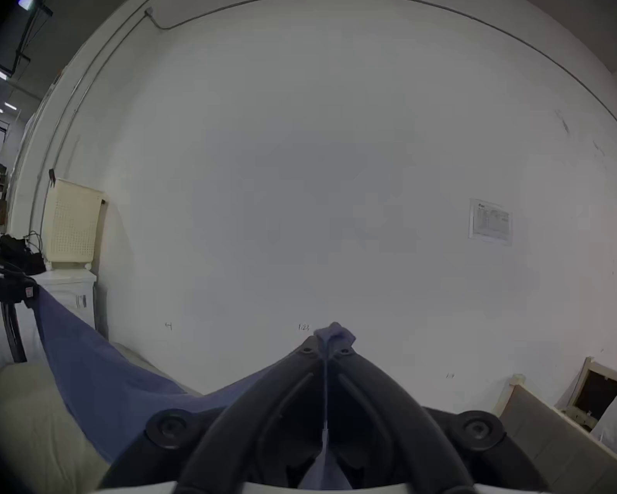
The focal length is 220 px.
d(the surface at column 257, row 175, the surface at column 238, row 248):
0.29m
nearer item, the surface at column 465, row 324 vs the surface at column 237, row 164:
The surface at column 465, row 324
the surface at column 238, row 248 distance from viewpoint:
0.83m
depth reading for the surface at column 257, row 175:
0.83m
